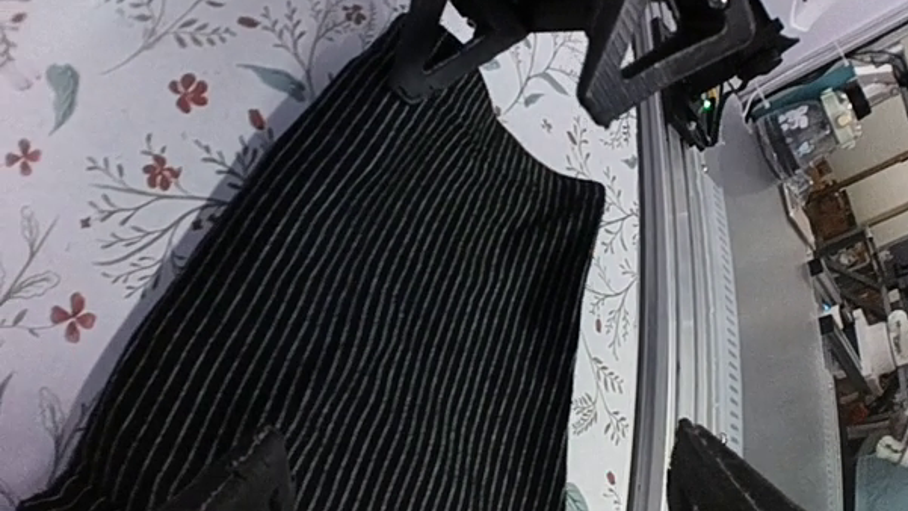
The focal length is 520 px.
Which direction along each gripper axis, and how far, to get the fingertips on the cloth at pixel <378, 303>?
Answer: 0.038m left, 0.027m down, 0.087m forward
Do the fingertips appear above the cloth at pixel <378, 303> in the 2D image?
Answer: no
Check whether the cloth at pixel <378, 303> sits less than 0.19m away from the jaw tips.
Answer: yes
